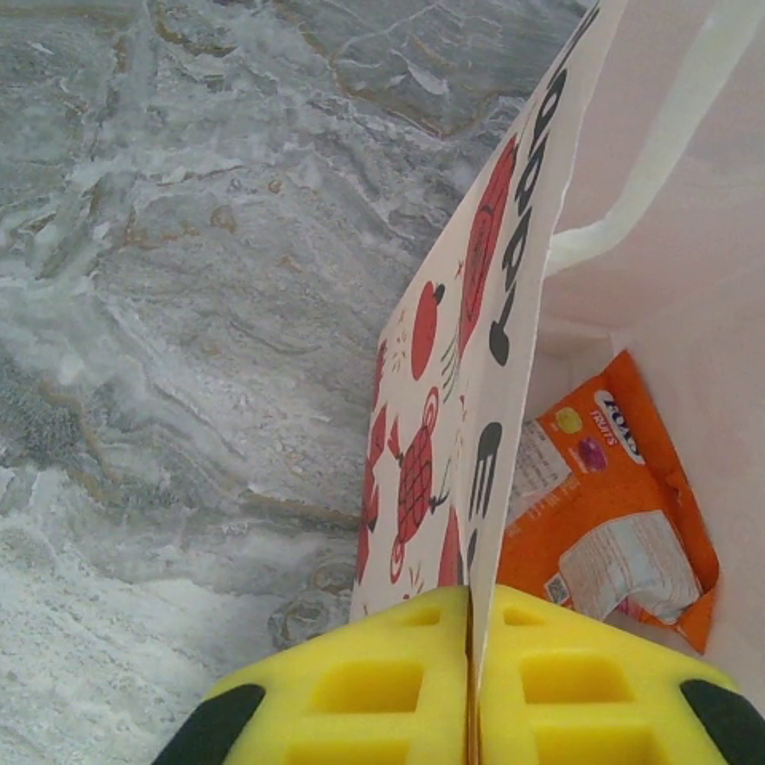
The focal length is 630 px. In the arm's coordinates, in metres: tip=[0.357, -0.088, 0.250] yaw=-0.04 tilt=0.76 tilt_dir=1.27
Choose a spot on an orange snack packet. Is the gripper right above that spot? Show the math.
Orange snack packet: pixel (604, 534)
Where the gripper would land: (356, 580)
Gap right in the image ~ 0.098 m
Gap up in the image ~ 0.020 m
Image right, in the arm's axes = (cos(yaw), sin(yaw)) = (cos(-0.04), sin(-0.04)) = (0.999, -0.040)
Image up, in the arm's axes = (-sin(yaw), cos(yaw)) = (0.040, 0.999)
Move = gap right * image right + gap up * image up = 0.098 * (0.999, -0.040) + 0.020 * (0.040, 0.999) = (0.099, 0.016) m
New position = tip + move = (0.357, -0.088) + (0.099, 0.016) = (0.456, -0.072) m
Distance to move = sqrt(0.099**2 + 0.016**2) = 0.100 m
Lined up (within 0.02 m)? 0.100 >= 0.02, so no
